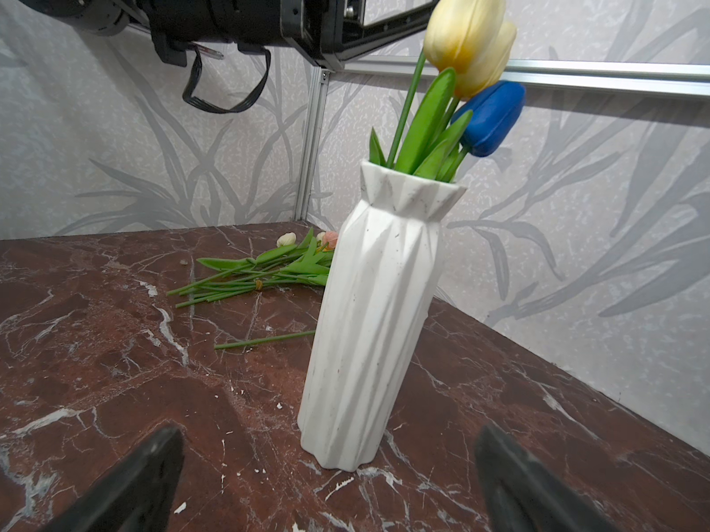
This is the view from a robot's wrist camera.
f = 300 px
- Scanning this photo from top to bottom, which do you reach first, the green stem at pixel (249, 342) or the blue tulip at pixel (497, 104)?
= the blue tulip
- If this photo were flipped top to bottom, would the white vase at pixel (385, 268) appear to the left or right of the green stem at pixel (249, 342)?
= right
- Would the blue tulip at pixel (497, 104) have to move leftward in the image to sit directly above or below the green stem at pixel (249, 342)?
= yes
- If the arm must grab whichever item is horizontally nearer the right edge of the image, which does it take, the blue tulip at pixel (497, 104) or the white vase at pixel (385, 268)?
= the blue tulip
